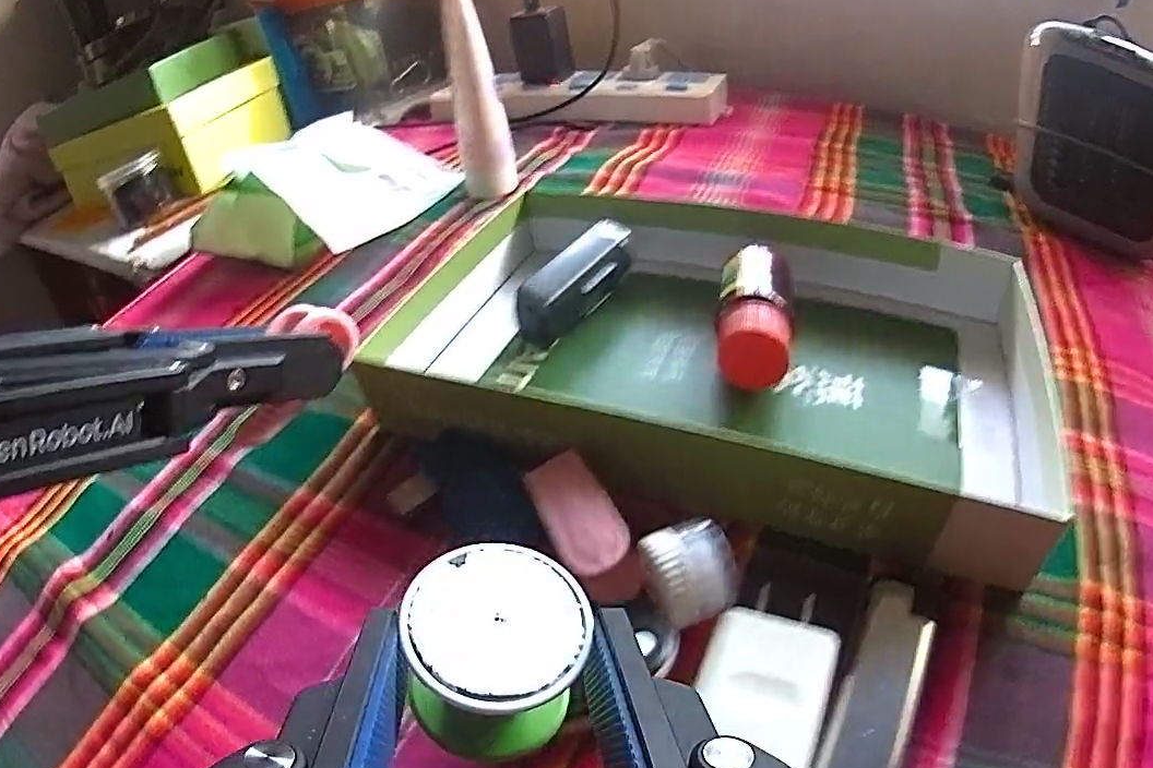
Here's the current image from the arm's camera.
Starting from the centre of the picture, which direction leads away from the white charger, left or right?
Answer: Left.
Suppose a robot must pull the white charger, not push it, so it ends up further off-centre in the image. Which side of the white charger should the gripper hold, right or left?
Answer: Right.
